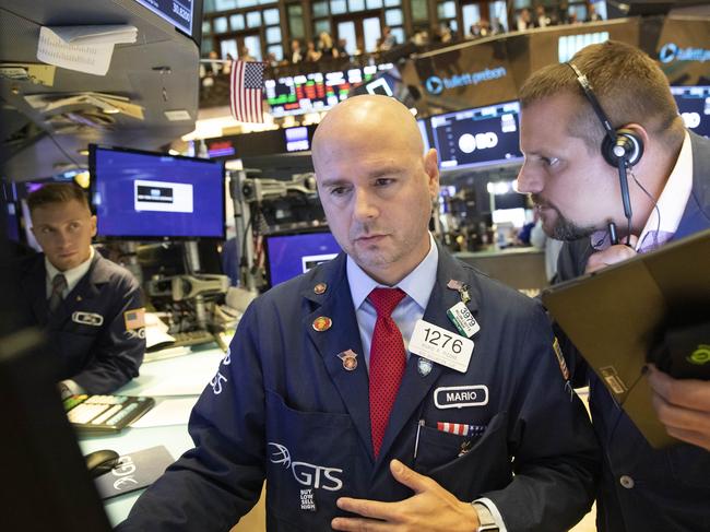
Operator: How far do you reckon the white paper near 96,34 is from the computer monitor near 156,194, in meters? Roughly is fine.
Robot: 0.69 meters
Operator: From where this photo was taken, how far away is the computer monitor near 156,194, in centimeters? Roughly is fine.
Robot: 247 centimeters
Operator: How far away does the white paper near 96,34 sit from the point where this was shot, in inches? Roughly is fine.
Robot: 73 inches
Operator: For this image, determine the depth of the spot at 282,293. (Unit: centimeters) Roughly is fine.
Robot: 157 centimeters
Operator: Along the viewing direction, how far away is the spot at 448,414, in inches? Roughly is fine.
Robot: 56 inches
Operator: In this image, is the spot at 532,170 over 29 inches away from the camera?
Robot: Yes
